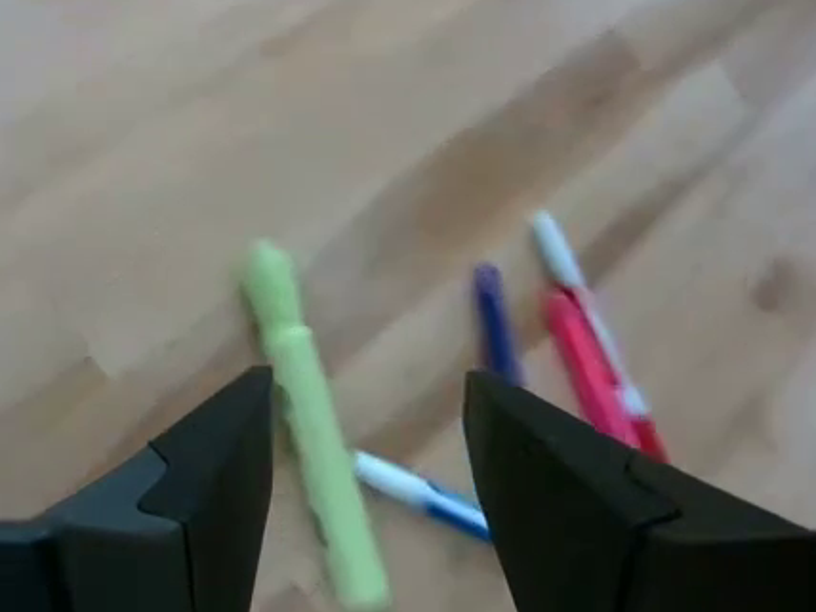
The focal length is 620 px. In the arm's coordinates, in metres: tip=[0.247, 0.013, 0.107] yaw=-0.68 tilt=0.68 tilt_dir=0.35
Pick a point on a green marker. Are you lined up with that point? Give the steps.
Green marker: pixel (311, 424)
Going straight down, the gripper lands at: (233, 416)
Error right in the picture ≈ 0.023 m
Error up in the picture ≈ -0.002 m
Picture right, in the arm's axes = (cos(yaw), sin(yaw)) = (cos(-0.68), sin(-0.68)) = (0.778, -0.629)
Picture up, in the arm's axes = (-sin(yaw), cos(yaw)) = (0.629, 0.778)
Move = error right * picture right + error up * picture up = 0.023 * (0.778, -0.629) + (-0.002) * (0.629, 0.778) = (0.017, -0.016) m
Target = tip + move = (0.247, 0.013) + (0.017, -0.016) = (0.264, -0.003) m
Length of the move = sqrt(0.017^2 + (-0.016)^2) = 0.023 m
Lined up (within 0.02 m)? 0.023 >= 0.02, so no
